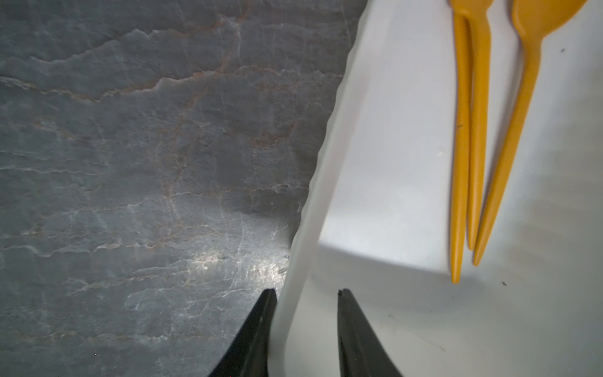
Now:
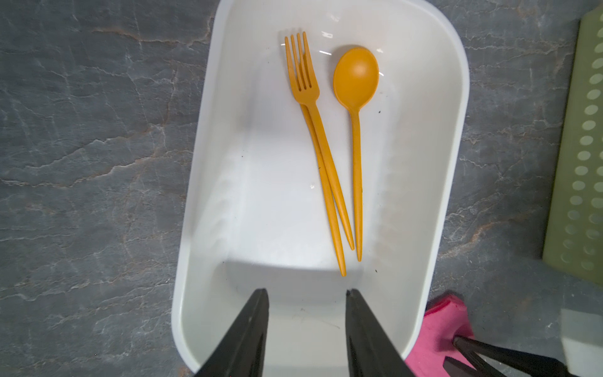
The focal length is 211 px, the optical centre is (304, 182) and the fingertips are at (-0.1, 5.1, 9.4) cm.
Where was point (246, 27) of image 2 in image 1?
out of view
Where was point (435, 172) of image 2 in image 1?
out of view
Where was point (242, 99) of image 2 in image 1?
out of view
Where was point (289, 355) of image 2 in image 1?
out of view
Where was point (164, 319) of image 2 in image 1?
[215, 303]
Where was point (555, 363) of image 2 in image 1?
out of view
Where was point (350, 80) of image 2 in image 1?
out of view
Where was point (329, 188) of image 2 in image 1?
[467, 159]
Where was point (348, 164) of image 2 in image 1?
[497, 127]
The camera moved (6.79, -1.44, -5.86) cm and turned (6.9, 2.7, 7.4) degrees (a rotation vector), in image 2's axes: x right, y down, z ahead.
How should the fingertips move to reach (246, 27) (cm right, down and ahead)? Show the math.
Match in image 1: out of view, so can't triangulate
Depth: about 13.9 cm
Right of the camera: about -3.9 cm
Down from the camera: about -9.6 cm
From the fingertips = (right, down, depth) - fingertips = (-3.9, -9.6, 13.9) - (-0.1, 5.1, 9.4) = (-3.8, -14.7, 4.5) cm
If I closed now, would that point be between the fingertips? no
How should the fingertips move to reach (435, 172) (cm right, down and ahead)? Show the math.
Match in image 1: out of view, so can't triangulate
Depth: about 15.3 cm
Right of the camera = (x - centre x) * depth / focal length = (435 - 304) * 15.3 / 211 = 9.5 cm
Down from the camera = (y - centre y) * depth / focal length = (172 - 182) * 15.3 / 211 = -0.7 cm
From the fingertips = (right, down, depth) - fingertips = (9.5, -0.7, 15.3) - (-0.1, 5.1, 9.4) = (9.6, -5.8, 5.9) cm
If I closed now, would that point be between the fingertips? no
